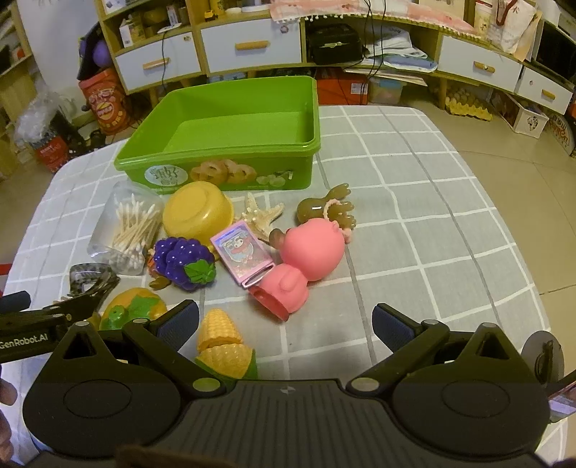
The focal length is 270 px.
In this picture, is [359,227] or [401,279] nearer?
[401,279]

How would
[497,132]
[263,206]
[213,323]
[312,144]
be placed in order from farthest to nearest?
1. [497,132]
2. [263,206]
3. [312,144]
4. [213,323]

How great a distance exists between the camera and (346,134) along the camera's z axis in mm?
368

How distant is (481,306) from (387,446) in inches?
9.70

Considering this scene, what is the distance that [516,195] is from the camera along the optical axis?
69.1 cm

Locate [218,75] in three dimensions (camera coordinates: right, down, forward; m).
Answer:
(-0.272, -0.664, 0.889)

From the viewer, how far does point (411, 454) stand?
33 mm

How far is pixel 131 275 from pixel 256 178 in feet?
0.58

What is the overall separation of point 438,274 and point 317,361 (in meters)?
0.14

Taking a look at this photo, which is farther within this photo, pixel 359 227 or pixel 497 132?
pixel 497 132

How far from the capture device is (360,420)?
0.143ft

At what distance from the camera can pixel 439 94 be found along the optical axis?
945 millimetres

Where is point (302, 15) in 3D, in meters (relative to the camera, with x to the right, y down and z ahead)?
(0.053, -0.782, 0.676)

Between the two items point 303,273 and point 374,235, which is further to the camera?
point 374,235

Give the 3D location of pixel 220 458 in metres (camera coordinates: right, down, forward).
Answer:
(-0.011, 0.037, 0.034)

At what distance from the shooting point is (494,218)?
0.27m

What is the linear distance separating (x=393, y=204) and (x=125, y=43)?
1173 millimetres

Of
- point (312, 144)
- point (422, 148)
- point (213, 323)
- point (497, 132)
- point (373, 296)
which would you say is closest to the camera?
point (213, 323)

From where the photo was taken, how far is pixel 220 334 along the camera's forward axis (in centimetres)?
18.4

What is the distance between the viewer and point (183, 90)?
38.0cm

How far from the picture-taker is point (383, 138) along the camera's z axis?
0.36 meters

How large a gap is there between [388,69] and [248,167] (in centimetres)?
90.9

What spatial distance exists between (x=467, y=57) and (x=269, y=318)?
1214 millimetres
